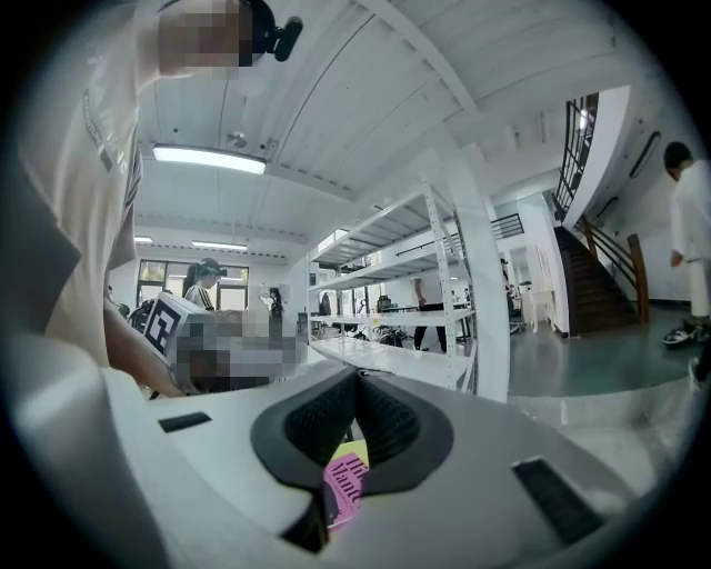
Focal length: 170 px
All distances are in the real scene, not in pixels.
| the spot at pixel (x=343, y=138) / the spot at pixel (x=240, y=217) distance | 2.48 m |
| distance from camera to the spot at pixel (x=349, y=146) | 1.65 m |
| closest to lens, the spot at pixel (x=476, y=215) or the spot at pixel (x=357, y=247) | the spot at pixel (x=476, y=215) |
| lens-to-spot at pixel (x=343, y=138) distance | 1.54 m |
